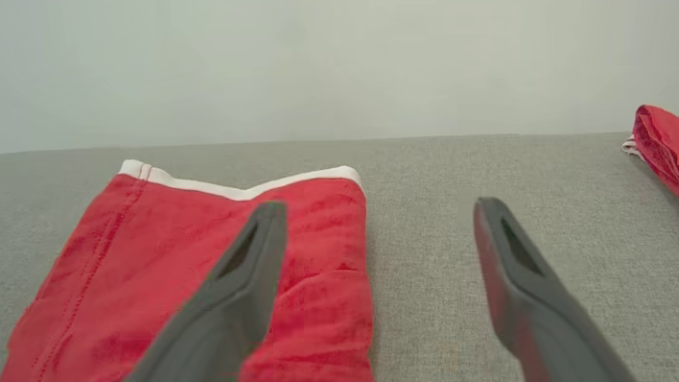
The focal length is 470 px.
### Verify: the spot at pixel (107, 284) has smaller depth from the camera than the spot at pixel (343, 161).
Yep.

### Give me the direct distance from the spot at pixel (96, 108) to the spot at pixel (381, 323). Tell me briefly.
Looks like 67 centimetres.

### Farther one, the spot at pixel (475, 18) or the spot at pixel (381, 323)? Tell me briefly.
The spot at pixel (475, 18) is more distant.

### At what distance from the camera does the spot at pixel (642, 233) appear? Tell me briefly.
Depth: 29 centimetres.

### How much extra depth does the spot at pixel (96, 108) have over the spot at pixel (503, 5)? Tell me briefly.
21 centimetres, approximately.

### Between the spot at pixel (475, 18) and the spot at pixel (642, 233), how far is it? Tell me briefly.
About 37 centimetres apart.

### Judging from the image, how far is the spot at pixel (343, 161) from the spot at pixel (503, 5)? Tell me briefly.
That's roughly 30 centimetres.

